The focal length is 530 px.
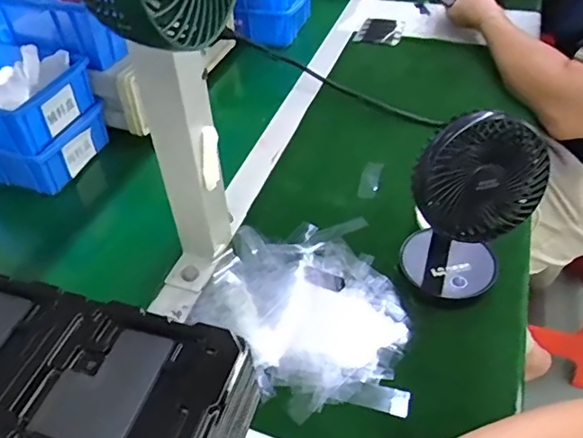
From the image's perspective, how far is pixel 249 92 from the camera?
89.8 centimetres

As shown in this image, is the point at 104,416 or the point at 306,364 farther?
the point at 306,364

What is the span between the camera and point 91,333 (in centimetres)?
40.8

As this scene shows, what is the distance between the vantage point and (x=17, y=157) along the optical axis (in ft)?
2.056

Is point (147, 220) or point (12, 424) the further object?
point (147, 220)

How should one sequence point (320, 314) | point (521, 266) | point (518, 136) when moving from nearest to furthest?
1. point (518, 136)
2. point (320, 314)
3. point (521, 266)

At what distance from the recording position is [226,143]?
2.975 feet

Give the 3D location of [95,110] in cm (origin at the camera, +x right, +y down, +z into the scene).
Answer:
(-25.9, -14.3, 69.8)

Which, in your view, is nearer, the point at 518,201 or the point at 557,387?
the point at 518,201

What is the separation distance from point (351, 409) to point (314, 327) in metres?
0.103

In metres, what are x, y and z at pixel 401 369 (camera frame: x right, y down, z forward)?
(0.097, 0.133, 0.471)

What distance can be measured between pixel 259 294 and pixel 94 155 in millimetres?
331

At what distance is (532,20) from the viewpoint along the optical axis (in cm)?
202.0

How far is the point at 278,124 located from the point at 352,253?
9.63 inches

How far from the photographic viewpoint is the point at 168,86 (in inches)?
16.65

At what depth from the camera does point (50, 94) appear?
619mm

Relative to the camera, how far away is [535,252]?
1047 mm

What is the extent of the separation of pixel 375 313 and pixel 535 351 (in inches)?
39.99

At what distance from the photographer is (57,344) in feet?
1.305

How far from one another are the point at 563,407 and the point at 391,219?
260 mm

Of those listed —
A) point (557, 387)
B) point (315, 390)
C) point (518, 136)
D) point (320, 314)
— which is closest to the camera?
point (518, 136)

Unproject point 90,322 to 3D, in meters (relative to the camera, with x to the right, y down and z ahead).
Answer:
(-0.157, 0.080, 0.413)

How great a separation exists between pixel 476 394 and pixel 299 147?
361mm
